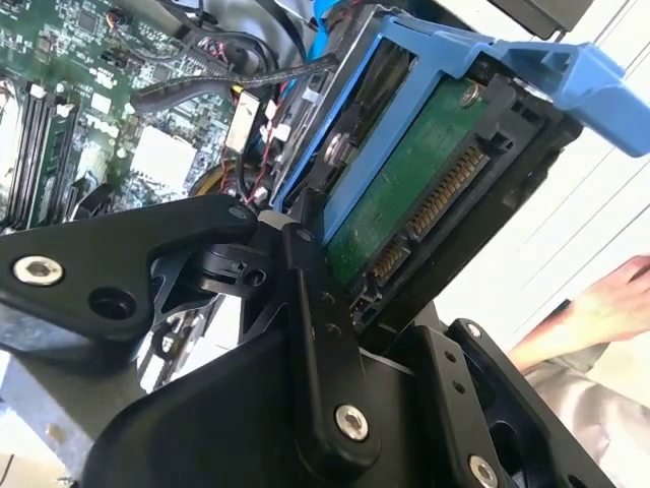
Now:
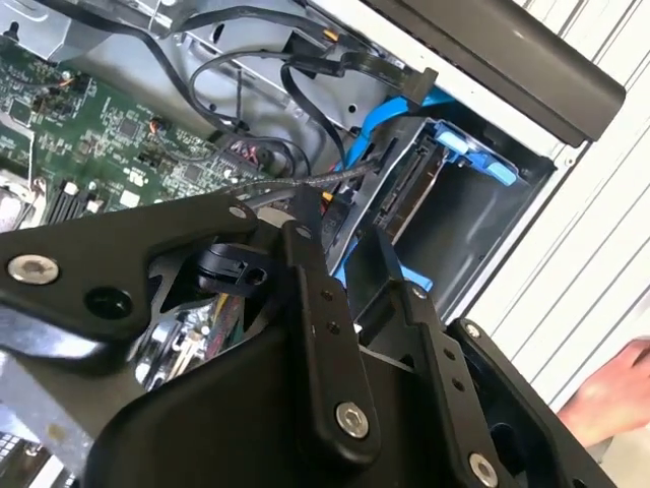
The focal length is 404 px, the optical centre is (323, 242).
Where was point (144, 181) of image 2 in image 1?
[113, 83]
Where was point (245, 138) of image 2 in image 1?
[212, 34]
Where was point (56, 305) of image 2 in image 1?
on the gripper
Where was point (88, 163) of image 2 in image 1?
[52, 62]
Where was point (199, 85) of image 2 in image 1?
out of view
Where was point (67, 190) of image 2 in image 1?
[34, 93]
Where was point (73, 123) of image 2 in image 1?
[28, 16]
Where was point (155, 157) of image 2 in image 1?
[120, 55]
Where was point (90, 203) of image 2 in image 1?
[60, 107]
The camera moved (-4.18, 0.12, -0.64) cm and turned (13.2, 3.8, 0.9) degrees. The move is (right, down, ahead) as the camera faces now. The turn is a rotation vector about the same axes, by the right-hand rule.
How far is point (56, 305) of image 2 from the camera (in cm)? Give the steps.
Match in image 1: it moves with the camera, so can't triangulate
Depth by eye ≈ 6.0 cm
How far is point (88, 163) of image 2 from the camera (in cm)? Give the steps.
Match in image 1: (52, 62)
Lens distortion: small
Without the rotation = (52, 62) rotated by (-13.2, -3.8, -0.9) degrees = (31, 163)
Disparity in x = 31 - 88 = -57 px
Pixels from centre = 31 - 323 = -292 px
Depth = (focal length × move right - pixels from centre × move ahead) / disparity = (404 × (-4.18) - (-292) × (-0.64)) / (-57) = (-1688.72 - 186.88) / (-57) = -1875.6 / (-57) = 32.9 cm
